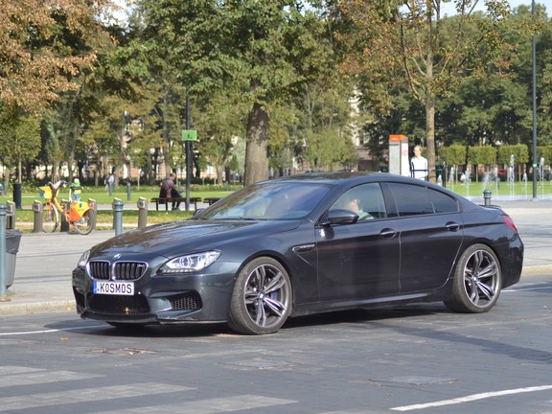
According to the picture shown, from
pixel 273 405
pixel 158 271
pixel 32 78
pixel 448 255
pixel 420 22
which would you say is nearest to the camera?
pixel 273 405

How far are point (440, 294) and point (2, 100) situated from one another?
97.9 feet

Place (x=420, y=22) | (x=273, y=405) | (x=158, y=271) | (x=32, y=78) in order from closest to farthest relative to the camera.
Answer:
(x=273, y=405) < (x=158, y=271) < (x=420, y=22) < (x=32, y=78)

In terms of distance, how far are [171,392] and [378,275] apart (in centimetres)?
443

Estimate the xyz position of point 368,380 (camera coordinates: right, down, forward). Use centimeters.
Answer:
(62, 117, 861)

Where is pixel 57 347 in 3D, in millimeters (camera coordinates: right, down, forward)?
(-1826, 1171, 10683)

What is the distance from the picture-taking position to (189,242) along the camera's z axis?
436 inches

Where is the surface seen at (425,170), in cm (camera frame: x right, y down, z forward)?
(316, -78, 2701)

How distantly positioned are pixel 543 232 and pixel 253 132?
15.1 metres

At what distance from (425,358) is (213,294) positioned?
2.09 metres

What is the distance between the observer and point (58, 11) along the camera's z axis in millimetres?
40361

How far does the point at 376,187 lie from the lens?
41.1 ft

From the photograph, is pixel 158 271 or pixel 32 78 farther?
pixel 32 78

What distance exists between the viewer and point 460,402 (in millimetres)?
7644

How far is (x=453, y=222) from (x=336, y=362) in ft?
12.4

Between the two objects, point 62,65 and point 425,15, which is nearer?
point 425,15

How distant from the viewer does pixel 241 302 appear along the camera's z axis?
36.5 ft

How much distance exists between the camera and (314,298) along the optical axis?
1168 centimetres

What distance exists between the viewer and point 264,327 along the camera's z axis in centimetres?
1133

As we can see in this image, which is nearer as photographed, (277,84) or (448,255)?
(448,255)

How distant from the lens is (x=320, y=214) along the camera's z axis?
11862 mm

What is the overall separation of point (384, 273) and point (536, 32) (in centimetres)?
1811

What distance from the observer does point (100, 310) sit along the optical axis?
11.3m
